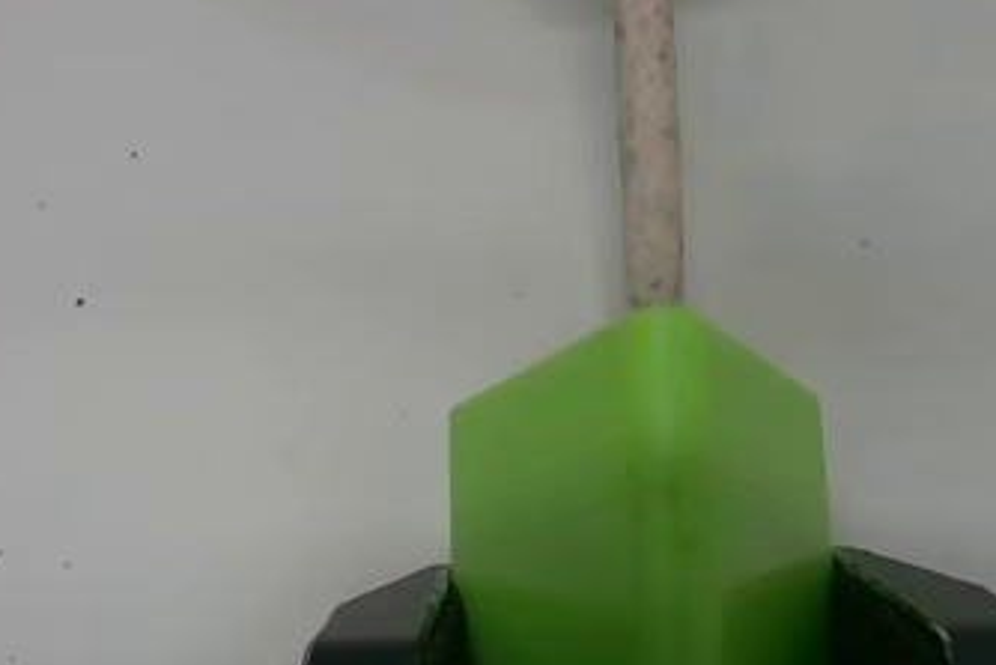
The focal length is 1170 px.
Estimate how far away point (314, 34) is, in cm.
11.3
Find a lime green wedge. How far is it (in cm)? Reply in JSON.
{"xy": [639, 484], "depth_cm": 7.8}
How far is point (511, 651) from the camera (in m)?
0.09
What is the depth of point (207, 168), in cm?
11.1
